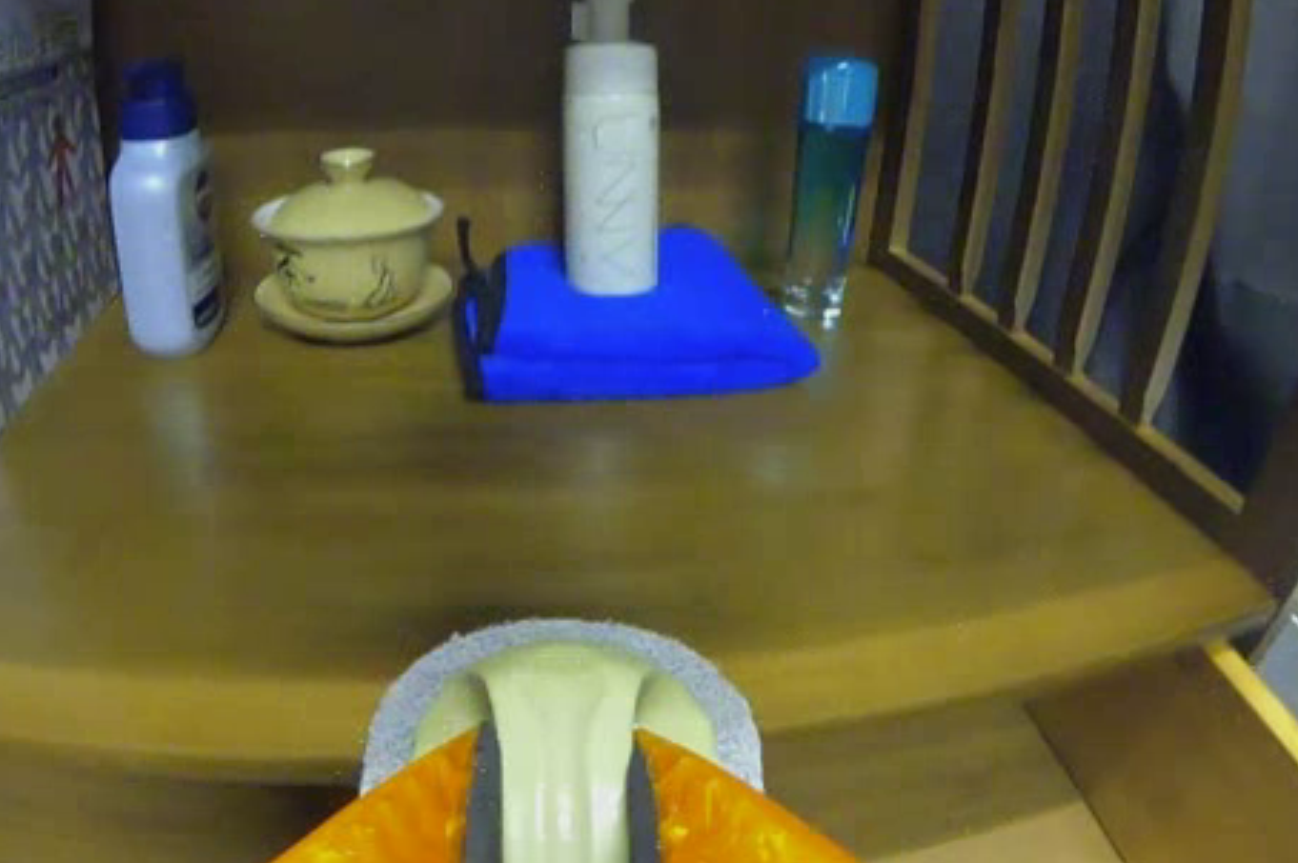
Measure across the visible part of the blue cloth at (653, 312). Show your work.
Actual size ~ 13.0 cm
Opposite edges: (461, 325), (772, 304)
Size in pixels = sqrt((772 - 461)**2 + (325 - 304)**2) = 312 px
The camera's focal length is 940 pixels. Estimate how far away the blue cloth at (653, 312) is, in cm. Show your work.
Depth = focal length * actual size / size in pixels = 940 * 13.0 / 312 = 39.2 cm
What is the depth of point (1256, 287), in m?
0.89
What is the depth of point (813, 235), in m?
0.43
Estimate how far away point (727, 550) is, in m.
0.27
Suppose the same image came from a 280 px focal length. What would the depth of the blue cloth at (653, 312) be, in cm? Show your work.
Depth = focal length * actual size / size in pixels = 280 * 13.0 / 312 = 11.7 cm
